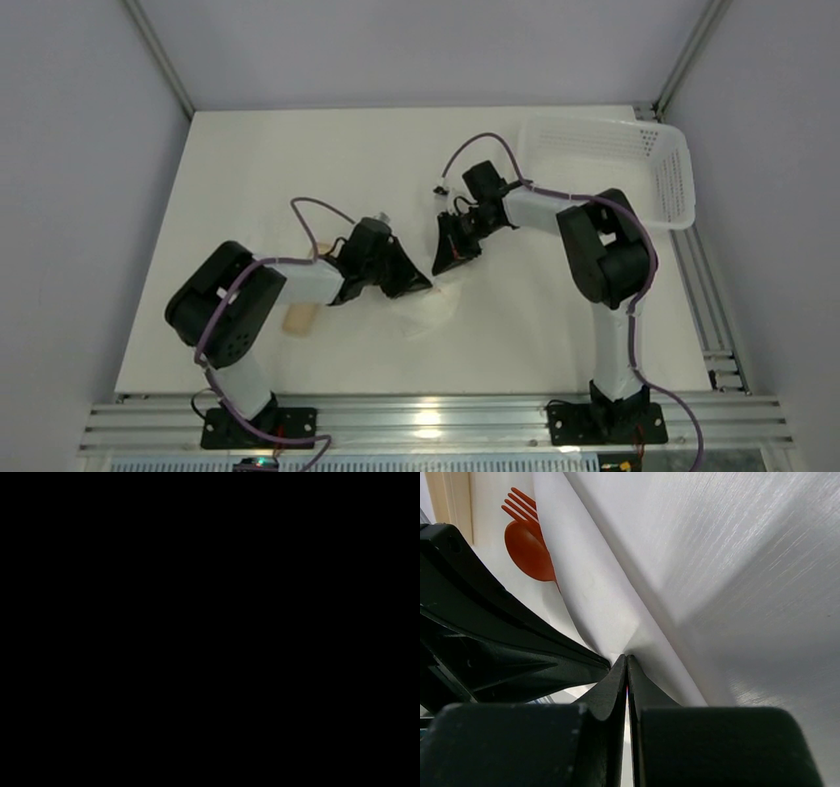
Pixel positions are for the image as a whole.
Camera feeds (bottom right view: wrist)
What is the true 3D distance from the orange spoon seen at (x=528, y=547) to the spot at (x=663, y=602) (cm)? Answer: Roughly 10.1 centimetres.
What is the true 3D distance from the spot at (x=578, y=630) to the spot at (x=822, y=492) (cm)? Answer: Roughly 14.2 centimetres.
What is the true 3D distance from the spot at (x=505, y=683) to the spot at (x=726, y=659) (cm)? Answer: Roughly 13.4 centimetres.
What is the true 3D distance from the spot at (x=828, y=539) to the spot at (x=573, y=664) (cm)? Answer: Roughly 13.0 centimetres.
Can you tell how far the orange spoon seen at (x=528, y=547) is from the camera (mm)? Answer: Roughly 165 millimetres.
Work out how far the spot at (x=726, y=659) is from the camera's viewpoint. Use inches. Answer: Roughly 4.3 inches.
